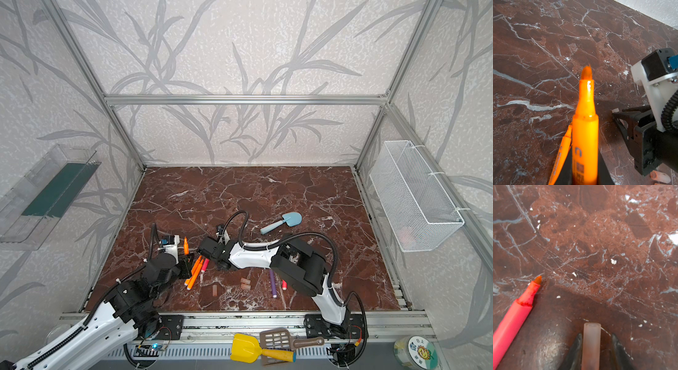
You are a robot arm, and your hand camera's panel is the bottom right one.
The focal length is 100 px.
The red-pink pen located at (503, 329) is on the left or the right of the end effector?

left

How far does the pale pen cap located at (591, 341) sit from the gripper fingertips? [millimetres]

about 4mm

